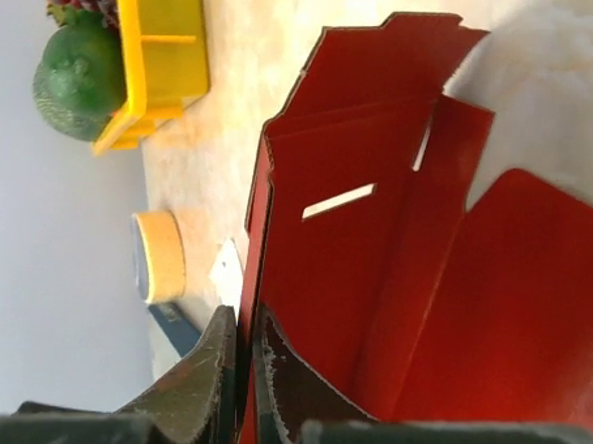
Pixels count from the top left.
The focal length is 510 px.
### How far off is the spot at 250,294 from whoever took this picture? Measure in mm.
127 millimetres

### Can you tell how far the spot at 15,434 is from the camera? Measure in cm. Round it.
3 centimetres

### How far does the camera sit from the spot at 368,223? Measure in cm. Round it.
17 centimetres

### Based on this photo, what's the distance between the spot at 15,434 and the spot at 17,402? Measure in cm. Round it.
78 centimetres

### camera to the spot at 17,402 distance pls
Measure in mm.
674 millimetres

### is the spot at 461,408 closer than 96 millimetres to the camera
No

